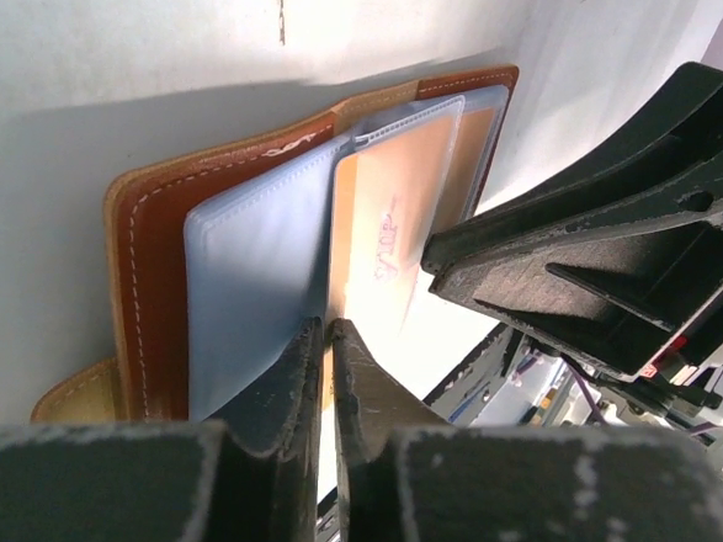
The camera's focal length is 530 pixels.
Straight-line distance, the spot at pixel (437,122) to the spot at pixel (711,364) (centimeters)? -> 13.3 cm.
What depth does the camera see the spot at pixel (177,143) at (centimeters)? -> 9.8 cm.
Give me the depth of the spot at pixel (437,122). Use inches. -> 5.8 in.
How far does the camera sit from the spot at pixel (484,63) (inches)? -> 7.2 in.
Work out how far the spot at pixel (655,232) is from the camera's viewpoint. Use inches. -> 7.0 in.
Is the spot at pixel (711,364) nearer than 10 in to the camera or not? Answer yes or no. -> Yes.
